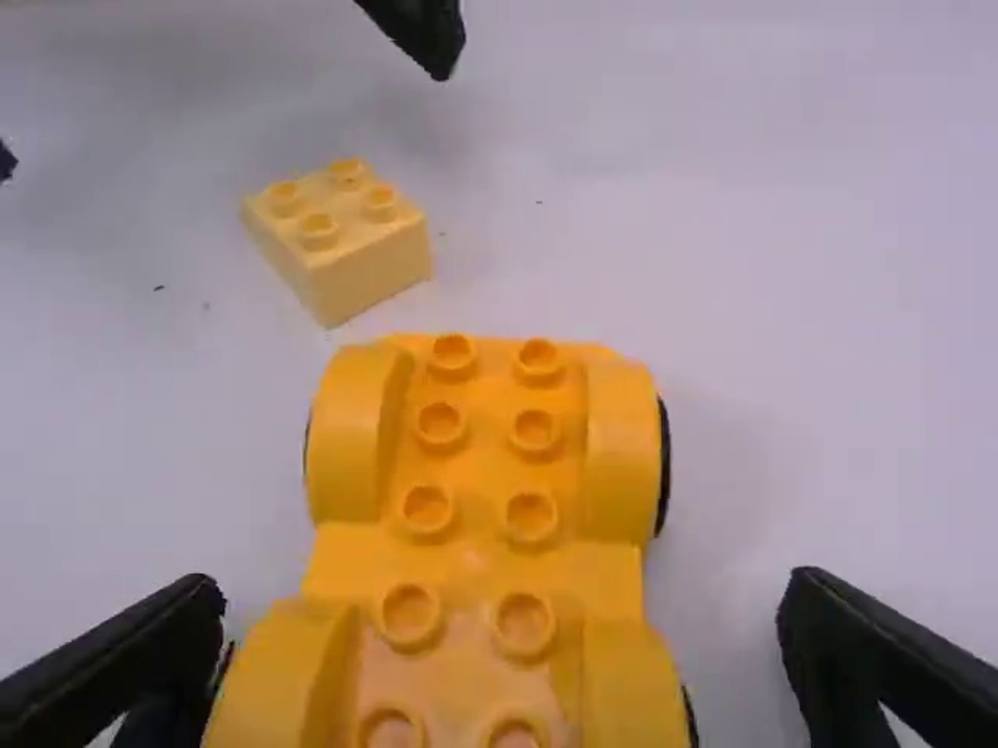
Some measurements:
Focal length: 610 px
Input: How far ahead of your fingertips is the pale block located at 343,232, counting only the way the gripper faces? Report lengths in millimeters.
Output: 74mm
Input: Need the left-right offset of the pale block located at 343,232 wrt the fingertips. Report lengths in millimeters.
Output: 38mm to the left
